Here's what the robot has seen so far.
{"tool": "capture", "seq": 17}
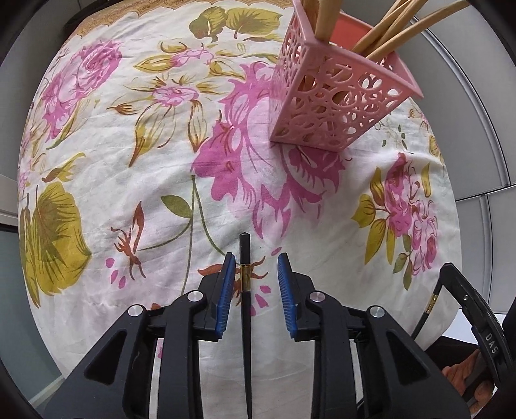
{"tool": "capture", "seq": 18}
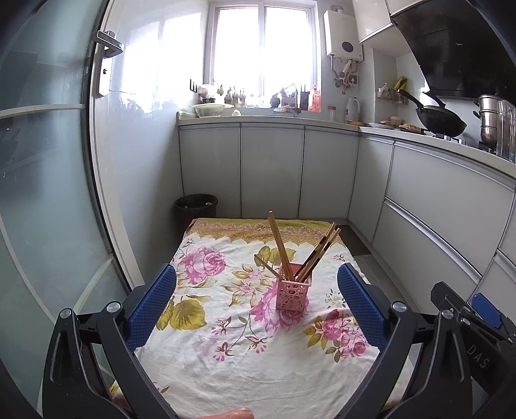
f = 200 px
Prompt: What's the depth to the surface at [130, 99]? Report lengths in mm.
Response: 558

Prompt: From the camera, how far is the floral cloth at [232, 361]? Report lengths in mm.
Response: 314

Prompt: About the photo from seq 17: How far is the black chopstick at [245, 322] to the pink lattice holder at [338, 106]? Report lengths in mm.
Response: 161

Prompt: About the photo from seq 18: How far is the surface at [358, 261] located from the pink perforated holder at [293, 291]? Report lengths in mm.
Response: 868

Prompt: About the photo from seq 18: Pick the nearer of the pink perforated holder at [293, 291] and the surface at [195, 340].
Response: surface at [195, 340]

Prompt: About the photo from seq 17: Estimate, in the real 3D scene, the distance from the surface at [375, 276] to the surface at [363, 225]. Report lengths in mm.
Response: 51

